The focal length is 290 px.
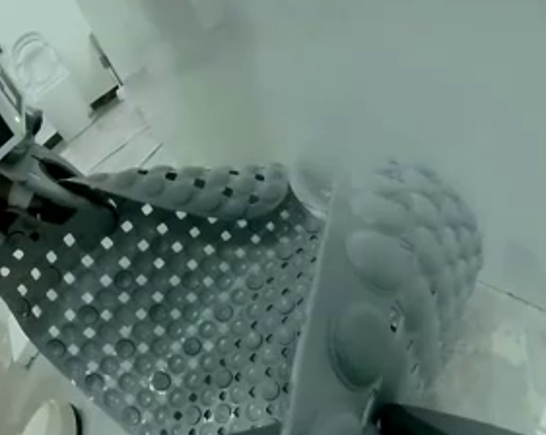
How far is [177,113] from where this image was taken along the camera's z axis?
2.109 feet

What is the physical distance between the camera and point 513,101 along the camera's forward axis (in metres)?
0.136

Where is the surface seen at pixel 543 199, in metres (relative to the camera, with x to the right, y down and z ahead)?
(0.185, -0.021, 0.151)

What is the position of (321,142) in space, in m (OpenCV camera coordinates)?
(0.051, -0.084, 0.331)

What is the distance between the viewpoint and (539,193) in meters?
0.152

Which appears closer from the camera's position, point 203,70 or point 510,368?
point 510,368

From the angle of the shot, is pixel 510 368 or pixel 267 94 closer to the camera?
pixel 510 368

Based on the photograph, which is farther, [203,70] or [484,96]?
[203,70]

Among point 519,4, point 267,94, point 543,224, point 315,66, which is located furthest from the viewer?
point 267,94

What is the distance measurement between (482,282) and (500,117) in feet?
0.601

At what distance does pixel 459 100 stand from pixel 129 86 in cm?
87.2

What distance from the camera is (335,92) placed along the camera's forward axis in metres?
0.262

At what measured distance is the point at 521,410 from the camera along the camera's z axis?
14.9cm

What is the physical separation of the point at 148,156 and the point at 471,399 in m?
1.009

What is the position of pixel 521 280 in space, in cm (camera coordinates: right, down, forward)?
(22.6, 5.4, 20.3)

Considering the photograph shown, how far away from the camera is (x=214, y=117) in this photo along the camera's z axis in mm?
507

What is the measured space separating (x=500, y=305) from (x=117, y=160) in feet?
4.036

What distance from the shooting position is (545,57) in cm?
10.6

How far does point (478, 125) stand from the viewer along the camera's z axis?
0.166m

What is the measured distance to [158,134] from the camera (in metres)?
0.915

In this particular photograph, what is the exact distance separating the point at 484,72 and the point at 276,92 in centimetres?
22.9

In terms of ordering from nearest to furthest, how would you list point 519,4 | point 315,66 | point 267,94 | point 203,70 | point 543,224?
1. point 519,4
2. point 543,224
3. point 315,66
4. point 267,94
5. point 203,70

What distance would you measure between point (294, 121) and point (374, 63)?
14.6 centimetres
